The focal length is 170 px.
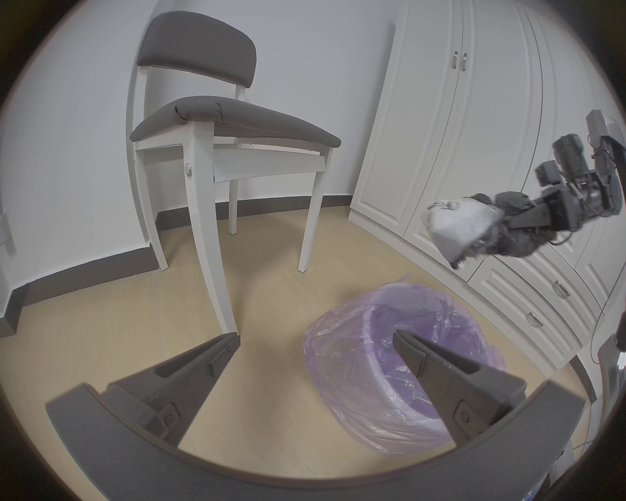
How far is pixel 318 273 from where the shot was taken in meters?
0.619

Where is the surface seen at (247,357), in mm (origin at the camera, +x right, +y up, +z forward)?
(-145, -237, 330)

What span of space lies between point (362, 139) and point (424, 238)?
0.832 m

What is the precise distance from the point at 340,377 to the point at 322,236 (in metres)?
0.737

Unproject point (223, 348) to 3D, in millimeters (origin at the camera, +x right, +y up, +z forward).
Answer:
(-46, -50, 74)

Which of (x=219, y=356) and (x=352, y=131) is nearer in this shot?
(x=219, y=356)

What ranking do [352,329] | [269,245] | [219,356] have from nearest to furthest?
[219,356] < [352,329] < [269,245]

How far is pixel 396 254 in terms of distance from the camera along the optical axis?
33.97 inches

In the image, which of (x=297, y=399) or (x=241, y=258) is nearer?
(x=297, y=399)

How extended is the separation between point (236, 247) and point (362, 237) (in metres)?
0.665

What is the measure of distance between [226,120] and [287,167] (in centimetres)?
15.8

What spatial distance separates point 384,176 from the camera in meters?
0.835

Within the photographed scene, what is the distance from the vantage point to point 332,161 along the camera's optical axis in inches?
40.67

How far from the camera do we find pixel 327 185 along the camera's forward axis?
44.80 inches

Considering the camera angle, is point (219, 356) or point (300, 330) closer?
point (219, 356)

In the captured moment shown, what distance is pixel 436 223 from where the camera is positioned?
15.4 centimetres

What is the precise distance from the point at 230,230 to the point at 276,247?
0.228m

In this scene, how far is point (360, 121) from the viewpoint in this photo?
0.957 m

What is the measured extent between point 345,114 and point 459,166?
0.727m

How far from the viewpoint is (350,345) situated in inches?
6.76

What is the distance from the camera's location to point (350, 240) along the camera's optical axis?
0.888 m

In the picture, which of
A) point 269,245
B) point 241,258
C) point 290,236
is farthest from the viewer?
point 290,236

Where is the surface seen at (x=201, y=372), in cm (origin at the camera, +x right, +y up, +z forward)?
(-4.8, -5.3, 5.5)
